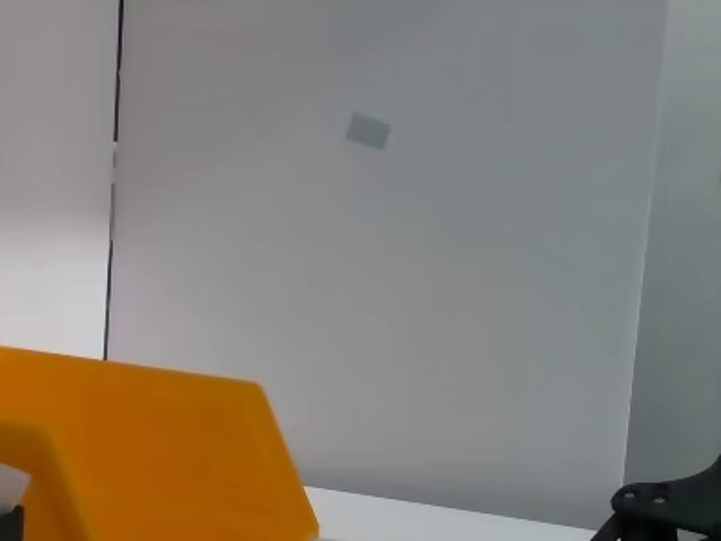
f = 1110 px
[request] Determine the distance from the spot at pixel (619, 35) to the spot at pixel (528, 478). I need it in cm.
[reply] About 31.0 cm.
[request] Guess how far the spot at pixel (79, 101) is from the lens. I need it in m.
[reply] Its depth is about 0.793 m.
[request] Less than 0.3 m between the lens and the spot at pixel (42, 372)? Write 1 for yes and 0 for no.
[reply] 0
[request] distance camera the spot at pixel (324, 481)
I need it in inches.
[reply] Close to 31.9 in.
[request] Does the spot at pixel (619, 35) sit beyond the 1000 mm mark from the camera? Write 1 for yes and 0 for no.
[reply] 0
